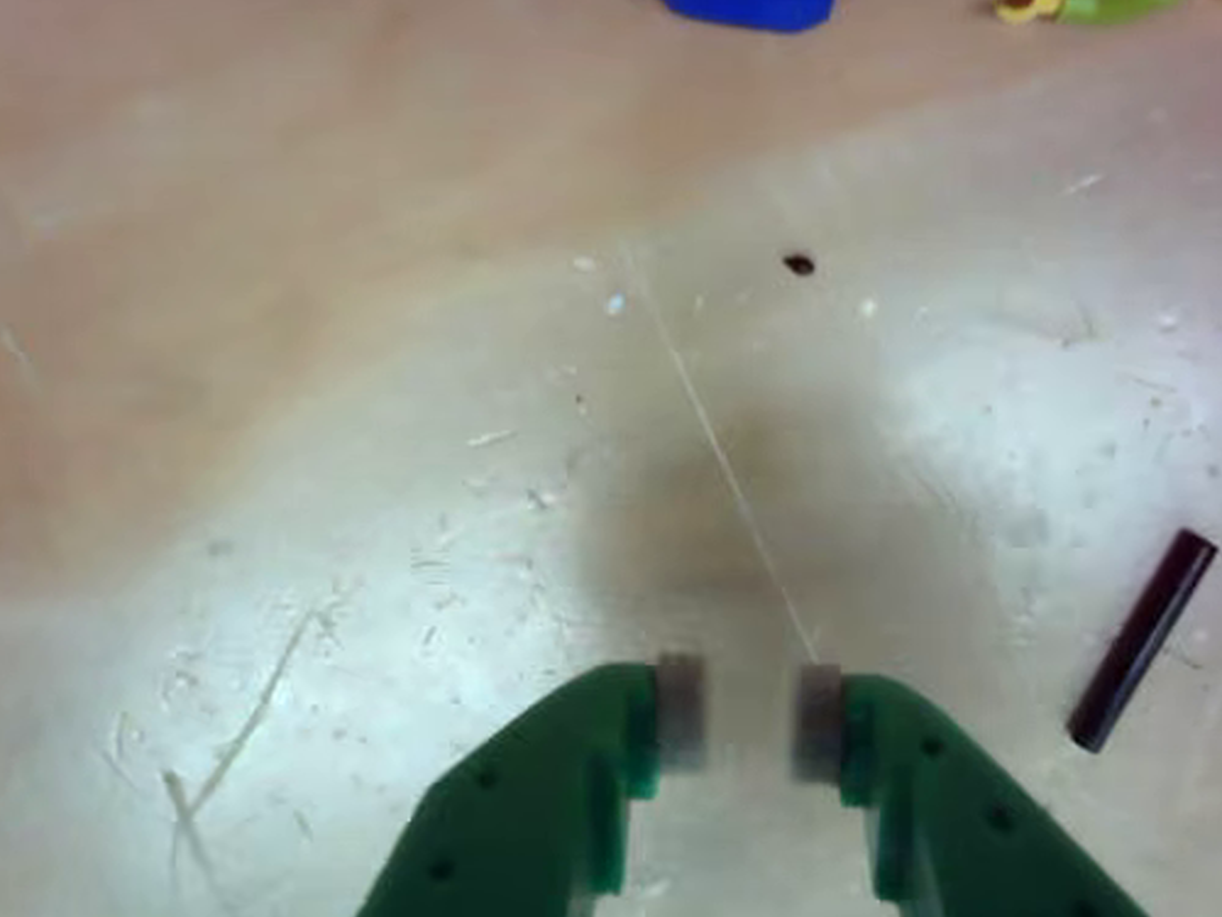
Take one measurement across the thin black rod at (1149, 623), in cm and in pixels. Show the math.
Actual size ≈ 4.0 cm
Opposite edges: (1079, 743), (1200, 537)
Size in the image = √((1200 − 1079)² + (743 − 537)²) = 239 px
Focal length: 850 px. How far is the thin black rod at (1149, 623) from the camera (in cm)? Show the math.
Distance = focal length × actual size ÷ size in the image = 850 × 4.0 ÷ 239 = 14.2 cm
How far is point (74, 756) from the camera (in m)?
0.151
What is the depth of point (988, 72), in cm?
13.1
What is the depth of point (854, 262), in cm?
13.6
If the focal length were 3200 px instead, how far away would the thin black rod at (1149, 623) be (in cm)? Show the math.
Distance = focal length × actual size ÷ size in the image = 3200 × 4.0 ÷ 239 = 53.6 cm
